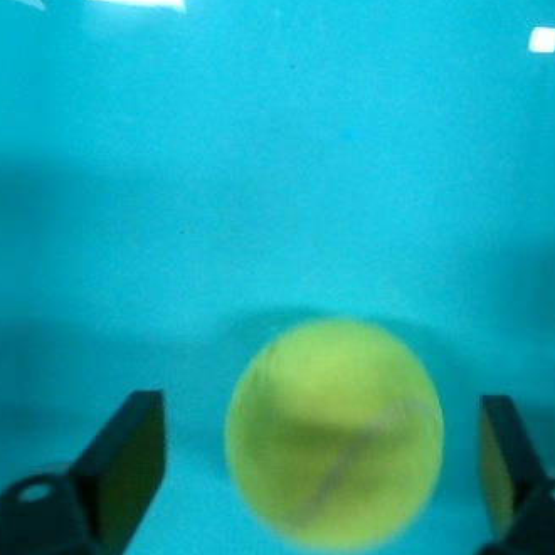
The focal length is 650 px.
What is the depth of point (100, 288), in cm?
22.5
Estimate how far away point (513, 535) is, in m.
0.097
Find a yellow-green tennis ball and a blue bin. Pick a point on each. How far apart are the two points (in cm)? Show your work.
Yellow-green tennis ball: at (333, 419), depth: about 19.4 cm
Blue bin: at (478, 66), depth: about 22.1 cm
Difference in the image plane: about 12.0 cm
Depth difference = 22.1 - 19.4 = 2.7 cm
Distance = sqrt(difference in the image plane^2 + depth difference^2) = sqrt(12.0^2 + 2.7^2) = 12.3 cm
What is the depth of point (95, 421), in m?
0.229
